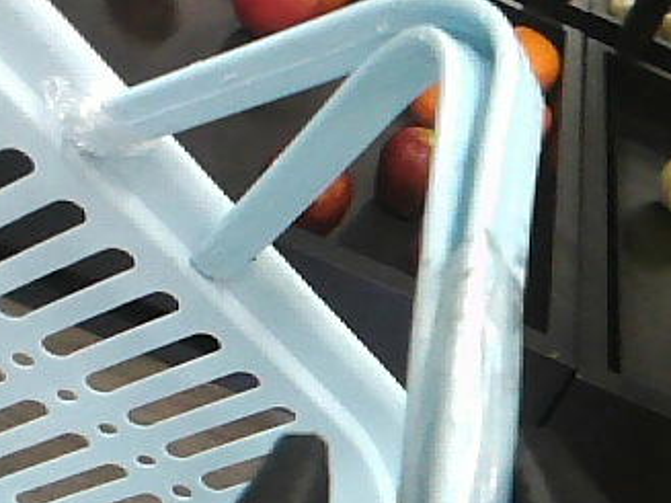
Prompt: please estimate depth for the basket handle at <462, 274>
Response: 119 mm

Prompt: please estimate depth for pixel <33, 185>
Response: 239 mm

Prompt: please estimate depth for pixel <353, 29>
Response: 177 mm

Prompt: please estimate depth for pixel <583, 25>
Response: 1373 mm

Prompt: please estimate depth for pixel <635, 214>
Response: 1086 mm

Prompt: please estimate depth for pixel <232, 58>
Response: 200 mm

